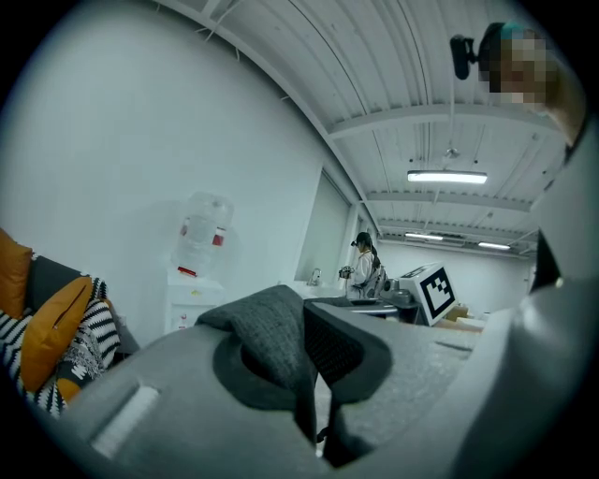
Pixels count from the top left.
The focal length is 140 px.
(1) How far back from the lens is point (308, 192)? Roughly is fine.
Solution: 1.73 m
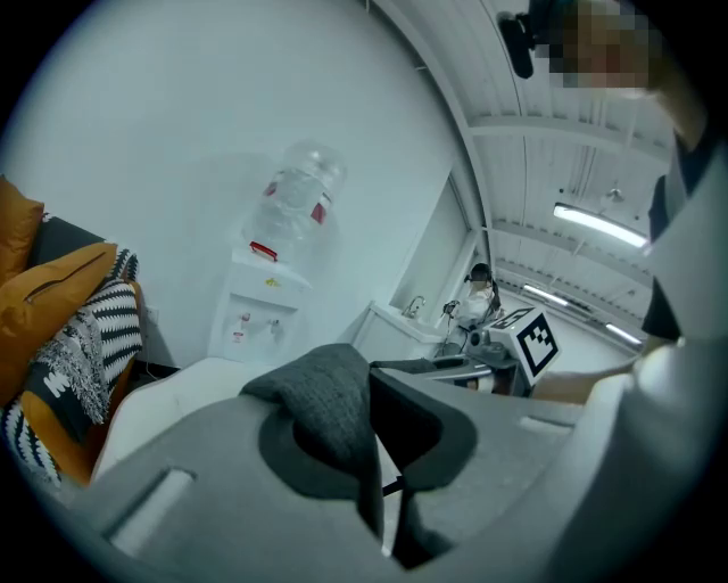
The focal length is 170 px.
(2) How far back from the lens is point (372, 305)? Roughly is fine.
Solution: 1.38 m
